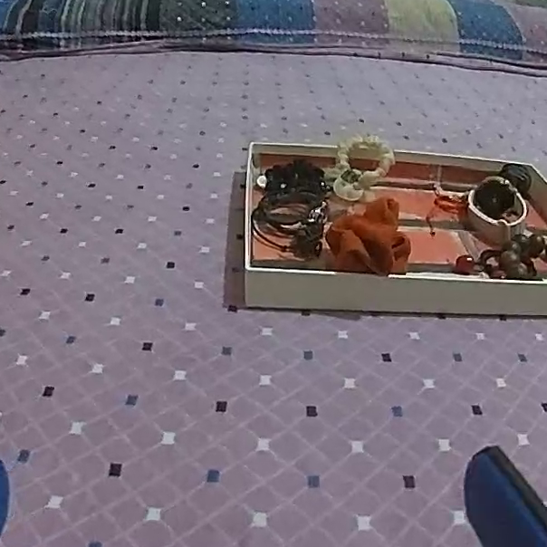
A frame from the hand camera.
Q: Please say whether the brown cloth at <365, 239> is too wide for gripper fingers that open to 4cm.
A: yes
Q: Would the brown cloth at <365, 239> have to shift to the right or to the left to be centred horizontally in the shot?
A: left
Q: which way does the brown cloth at <365, 239> need to move to get to the tray at <279, 280>? left or right?
A: left
